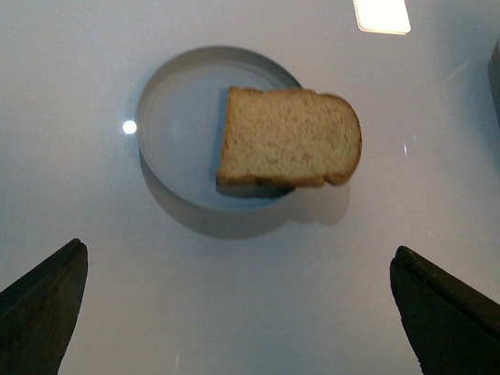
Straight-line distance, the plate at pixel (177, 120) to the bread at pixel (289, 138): 120 mm.
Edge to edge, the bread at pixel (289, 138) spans 139 mm.
